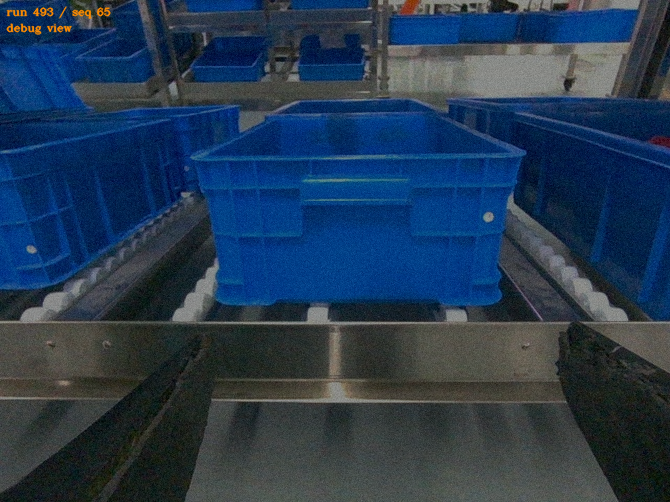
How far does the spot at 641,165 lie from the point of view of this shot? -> Roughly 42.9 centimeters.
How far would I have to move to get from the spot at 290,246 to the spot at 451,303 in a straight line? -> Close to 18.0 centimeters.
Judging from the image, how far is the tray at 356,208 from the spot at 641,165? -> I'd say 30.8 centimeters.
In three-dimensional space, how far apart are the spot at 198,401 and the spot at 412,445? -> I'd say 68.4 centimeters.
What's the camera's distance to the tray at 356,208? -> About 40.2 centimeters.
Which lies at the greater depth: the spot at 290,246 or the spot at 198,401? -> Farther: the spot at 290,246
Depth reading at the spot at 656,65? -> 99.2 centimeters or so.
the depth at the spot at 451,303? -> Approximately 43.8 centimeters.
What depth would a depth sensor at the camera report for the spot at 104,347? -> 41.7 centimeters, roughly.
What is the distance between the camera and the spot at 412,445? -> Estimated at 69.4 centimeters.
